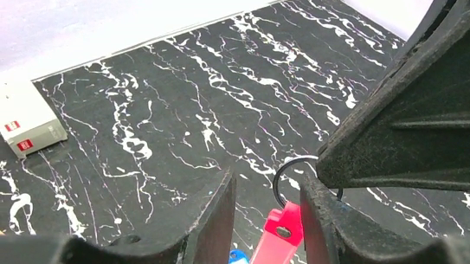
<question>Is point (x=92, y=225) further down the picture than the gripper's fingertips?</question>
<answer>Yes.</answer>
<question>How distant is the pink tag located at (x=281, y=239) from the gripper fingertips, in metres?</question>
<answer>0.04m, roughly.</answer>
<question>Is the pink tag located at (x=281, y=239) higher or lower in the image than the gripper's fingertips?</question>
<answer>In the image, the pink tag located at (x=281, y=239) appears lower than the gripper's fingertips.</answer>
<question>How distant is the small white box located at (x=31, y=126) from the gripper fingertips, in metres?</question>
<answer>0.34m, roughly.</answer>
